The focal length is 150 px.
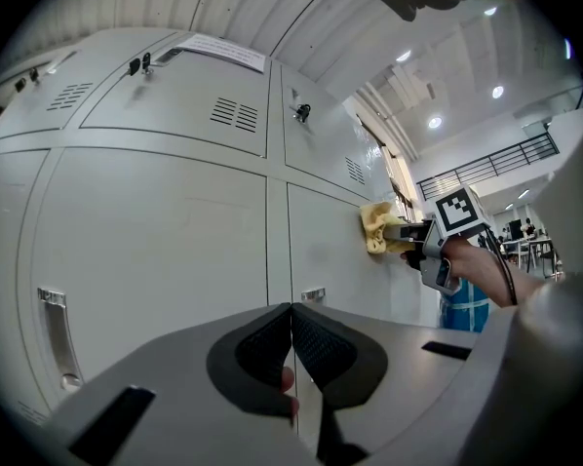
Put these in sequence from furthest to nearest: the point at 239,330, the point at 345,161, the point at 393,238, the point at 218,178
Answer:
the point at 345,161, the point at 393,238, the point at 218,178, the point at 239,330

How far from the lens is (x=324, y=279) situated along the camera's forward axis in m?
0.20

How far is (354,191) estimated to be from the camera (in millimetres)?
304

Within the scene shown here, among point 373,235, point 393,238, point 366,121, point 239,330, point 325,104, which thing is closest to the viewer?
point 239,330

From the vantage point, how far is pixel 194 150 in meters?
0.13

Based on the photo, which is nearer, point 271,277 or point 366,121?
point 271,277

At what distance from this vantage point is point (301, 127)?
9.96 inches

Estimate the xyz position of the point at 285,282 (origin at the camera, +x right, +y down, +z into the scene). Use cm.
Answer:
(-0.7, 5.7, 16.5)

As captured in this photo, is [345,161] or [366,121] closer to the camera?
[345,161]

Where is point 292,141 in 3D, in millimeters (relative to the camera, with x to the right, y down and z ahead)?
(3, -155, 226)

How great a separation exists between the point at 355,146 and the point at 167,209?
0.47 meters

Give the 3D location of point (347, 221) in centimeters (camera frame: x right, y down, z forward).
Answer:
(10.3, -2.1, 26.2)

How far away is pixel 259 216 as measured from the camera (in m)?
0.16

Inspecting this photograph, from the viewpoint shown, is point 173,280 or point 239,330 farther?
point 173,280

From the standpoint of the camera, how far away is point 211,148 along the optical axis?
144 mm

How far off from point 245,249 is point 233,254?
0.045 feet

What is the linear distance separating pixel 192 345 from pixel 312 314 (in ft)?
0.23

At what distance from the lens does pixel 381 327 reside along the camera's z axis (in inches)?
2.65

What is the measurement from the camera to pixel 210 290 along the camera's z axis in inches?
4.70

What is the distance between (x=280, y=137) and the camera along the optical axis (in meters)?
0.21

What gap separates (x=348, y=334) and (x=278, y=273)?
0.355 ft

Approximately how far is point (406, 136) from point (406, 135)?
37 millimetres

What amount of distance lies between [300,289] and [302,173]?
0.17m
